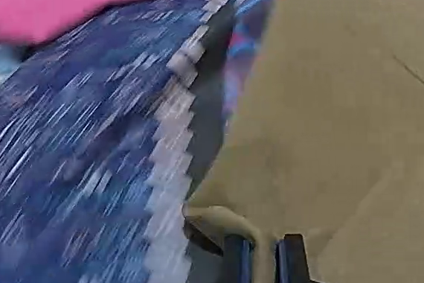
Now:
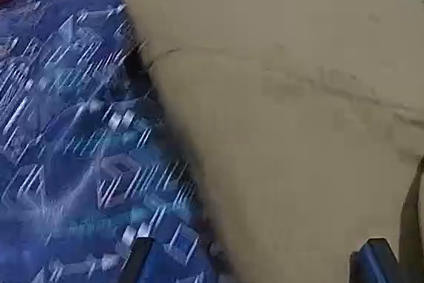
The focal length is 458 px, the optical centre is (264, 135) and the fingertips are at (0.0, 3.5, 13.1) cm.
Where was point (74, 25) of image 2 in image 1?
[79, 85]
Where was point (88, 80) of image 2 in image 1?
[81, 140]
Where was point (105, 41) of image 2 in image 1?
[101, 103]
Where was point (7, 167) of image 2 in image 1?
[7, 208]
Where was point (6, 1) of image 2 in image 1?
[40, 45]
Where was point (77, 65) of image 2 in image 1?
[76, 123]
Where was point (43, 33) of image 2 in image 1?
[57, 86]
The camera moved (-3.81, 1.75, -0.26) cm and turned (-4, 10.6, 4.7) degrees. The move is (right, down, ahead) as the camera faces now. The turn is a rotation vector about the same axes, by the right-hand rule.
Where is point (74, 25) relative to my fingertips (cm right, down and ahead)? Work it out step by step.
In image 1: (79, 85)
Lens distortion: noticeable, but triangulation still works here
With the camera's turn undone = (79, 85) rotated by (4, -10.6, -4.7) degrees = (-37, 66)
Disparity in x = -37 - 74 = -111 px
Pixels from centre = -37 - 264 = -301 px
Depth = (focal length * move right - pixels from centre * move ahead) / disparity = (458 * (-3.81) - (-301) * (-0.26)) / (-111) = (-1744.98 - 78.26) / (-111) = -1823.24 / (-111) = 16.4 cm
Right of the camera ≈ -7.4 cm
Down from the camera ≈ -4.3 cm
Offset = (right, down, depth) - fingertips = (-7.4, -4.3, 16.4) - (0.0, 3.5, 13.1) = (-7.4, -7.8, 3.3) cm
Would closing now pinch that exact spot? no
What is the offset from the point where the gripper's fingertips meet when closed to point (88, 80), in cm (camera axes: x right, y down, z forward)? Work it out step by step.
In image 1: (81, 140)
Lens distortion: noticeable, but triangulation still works here
With the camera's turn undone = (81, 140) rotated by (4, -10.6, -4.7) degrees = (-27, 127)
Disparity in x = -27 - 88 = -115 px
Pixels from centre = -27 - 264 = -291 px
Depth = (focal length * move right - pixels from centre * move ahead) / disparity = (458 * (-3.81) - (-291) * (-0.26)) / (-115) = (-1744.98 - 75.66) / (-115) = -1820.64 / (-115) = 15.8 cm
Right of the camera ≈ -6.4 cm
Down from the camera ≈ -2.0 cm
Offset = (right, down, depth) - fingertips = (-6.4, -2.0, 15.8) - (0.0, 3.5, 13.1) = (-6.4, -5.5, 2.7) cm
Would closing now pinch that exact spot? no
